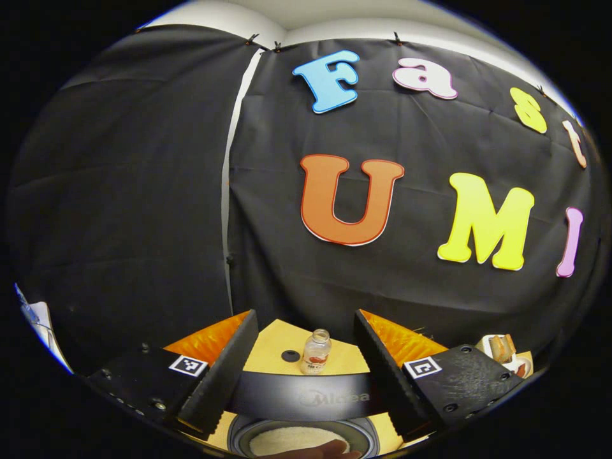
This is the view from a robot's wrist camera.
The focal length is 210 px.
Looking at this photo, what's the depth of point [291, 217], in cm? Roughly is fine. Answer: Around 69 centimetres
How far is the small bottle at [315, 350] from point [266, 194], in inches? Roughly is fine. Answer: Around 23 inches
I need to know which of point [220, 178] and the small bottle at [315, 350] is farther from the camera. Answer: Point [220, 178]
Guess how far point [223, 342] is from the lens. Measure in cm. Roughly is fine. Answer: Around 9 centimetres
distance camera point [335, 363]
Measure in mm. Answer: Around 468 millimetres
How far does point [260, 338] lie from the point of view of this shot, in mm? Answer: Around 549 millimetres
